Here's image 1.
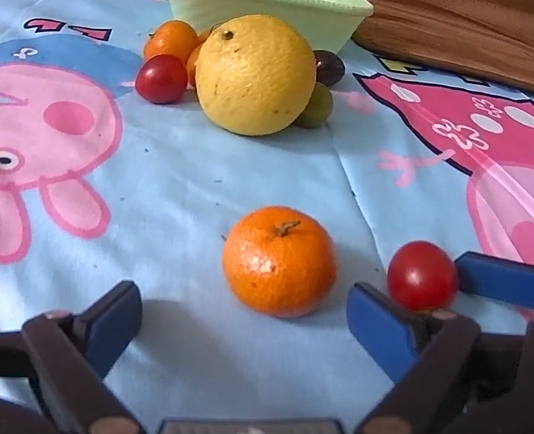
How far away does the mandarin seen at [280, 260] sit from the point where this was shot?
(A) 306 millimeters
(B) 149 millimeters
B
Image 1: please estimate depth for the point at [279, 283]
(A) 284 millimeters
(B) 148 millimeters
B
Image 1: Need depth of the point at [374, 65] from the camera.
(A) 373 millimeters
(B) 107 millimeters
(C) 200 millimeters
A
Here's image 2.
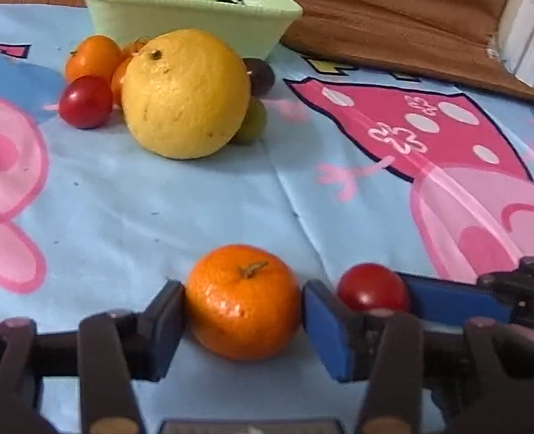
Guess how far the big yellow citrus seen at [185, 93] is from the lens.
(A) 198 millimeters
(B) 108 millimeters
A
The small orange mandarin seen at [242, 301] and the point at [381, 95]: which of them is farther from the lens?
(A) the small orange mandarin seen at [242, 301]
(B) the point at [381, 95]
B
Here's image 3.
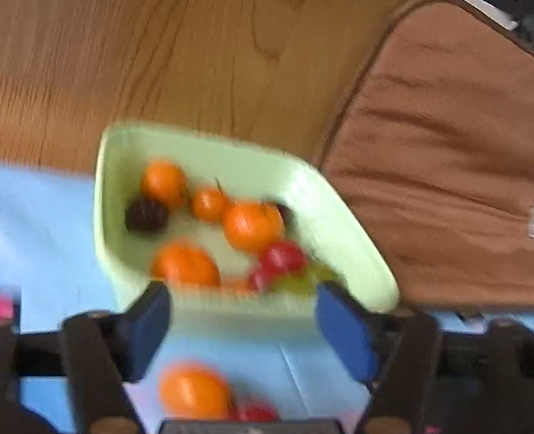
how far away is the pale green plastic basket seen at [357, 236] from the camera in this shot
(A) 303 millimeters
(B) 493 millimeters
A
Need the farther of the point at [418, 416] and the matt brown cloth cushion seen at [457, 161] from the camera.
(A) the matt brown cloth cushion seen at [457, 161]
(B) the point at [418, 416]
A
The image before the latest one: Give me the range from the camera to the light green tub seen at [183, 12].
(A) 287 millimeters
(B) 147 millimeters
A
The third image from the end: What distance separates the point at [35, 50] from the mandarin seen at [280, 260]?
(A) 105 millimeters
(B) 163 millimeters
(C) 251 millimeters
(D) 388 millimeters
C
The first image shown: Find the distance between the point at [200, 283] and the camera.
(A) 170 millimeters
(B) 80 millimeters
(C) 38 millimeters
A
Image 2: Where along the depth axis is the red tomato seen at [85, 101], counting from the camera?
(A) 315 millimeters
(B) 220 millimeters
B
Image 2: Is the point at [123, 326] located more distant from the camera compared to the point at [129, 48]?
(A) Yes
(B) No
B
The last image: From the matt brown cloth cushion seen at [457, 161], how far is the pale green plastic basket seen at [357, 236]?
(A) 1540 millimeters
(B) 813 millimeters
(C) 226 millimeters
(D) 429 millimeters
C
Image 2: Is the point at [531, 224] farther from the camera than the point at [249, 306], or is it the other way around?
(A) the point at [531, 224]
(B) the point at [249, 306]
A
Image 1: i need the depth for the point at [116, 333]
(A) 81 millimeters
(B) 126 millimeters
B
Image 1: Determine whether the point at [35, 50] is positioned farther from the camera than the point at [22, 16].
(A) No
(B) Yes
A
